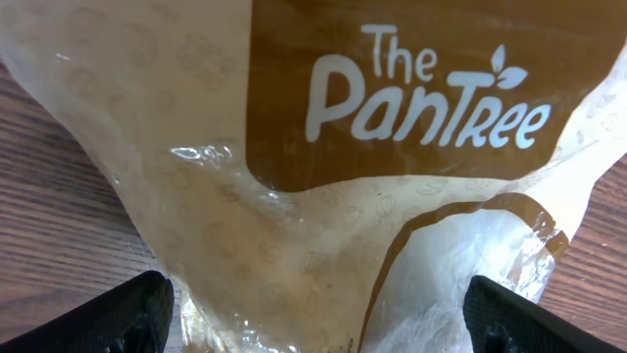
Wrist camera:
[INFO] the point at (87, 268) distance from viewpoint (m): 0.100
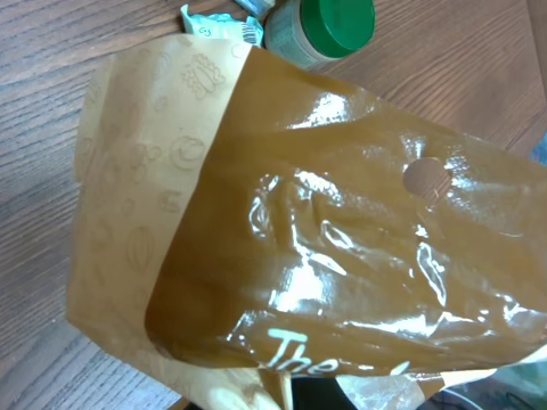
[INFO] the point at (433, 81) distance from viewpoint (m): 0.522
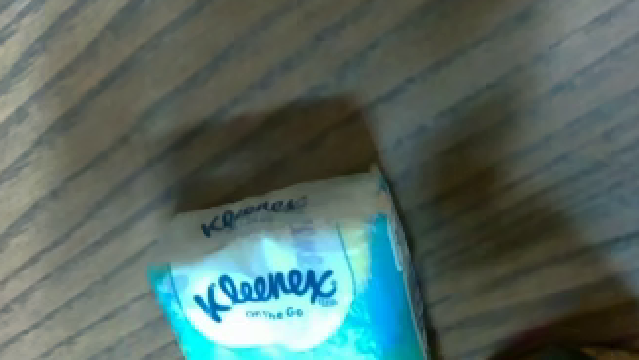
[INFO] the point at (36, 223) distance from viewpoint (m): 0.158
